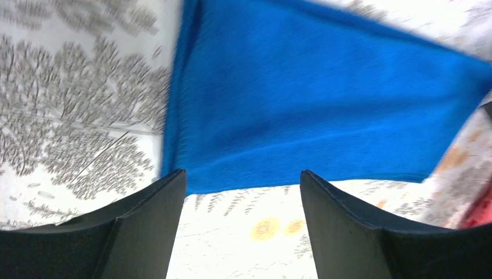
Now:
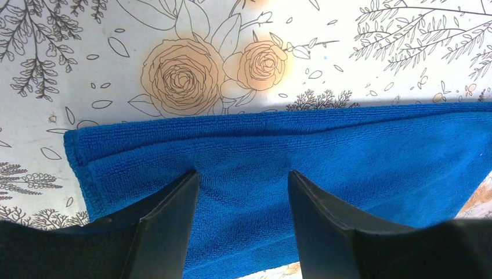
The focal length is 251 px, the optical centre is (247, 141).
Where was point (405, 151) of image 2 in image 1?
[415, 79]
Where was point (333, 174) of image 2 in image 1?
[363, 86]
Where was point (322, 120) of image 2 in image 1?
[365, 26]
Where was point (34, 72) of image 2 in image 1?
out of view
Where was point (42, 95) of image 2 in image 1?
out of view
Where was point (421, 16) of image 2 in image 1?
out of view
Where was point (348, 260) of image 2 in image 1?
on the gripper
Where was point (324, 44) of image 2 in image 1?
out of view
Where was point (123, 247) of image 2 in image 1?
on the gripper
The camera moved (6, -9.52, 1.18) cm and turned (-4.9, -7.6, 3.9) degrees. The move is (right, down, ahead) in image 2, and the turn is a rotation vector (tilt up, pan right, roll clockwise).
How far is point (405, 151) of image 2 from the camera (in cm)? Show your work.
Match in image 1: (415, 79)
Lens distortion: small
Without the rotation = (415, 79) rotated by (4.9, 7.6, -3.9) degrees = (468, 33)
Shift in y = 33 - 151 = -118 px
Pixels from centre = 33 - 141 = -108 px
Depth = (focal length × move down - pixels from centre × move ahead) / shift = (251 × (-9.52) - (-108) × 1.18) / (-118) = (-2389.52 - (-127.44)) / (-118) = -2262.08 / (-118) = 19.2 cm
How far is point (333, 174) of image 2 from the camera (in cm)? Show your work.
Match in image 1: (363, 86)
Lens distortion: small
Without the rotation = (363, 86) rotated by (4.9, 7.6, -3.9) degrees = (405, 48)
Shift in y = 48 - 174 = -126 px
Pixels from centre = 48 - 141 = -93 px
Depth = (focal length × move down - pixels from centre × move ahead) / shift = (251 × (-9.52) - (-93) × 1.18) / (-126) = (-2389.52 - (-109.74)) / (-126) = -2279.78 / (-126) = 18.1 cm
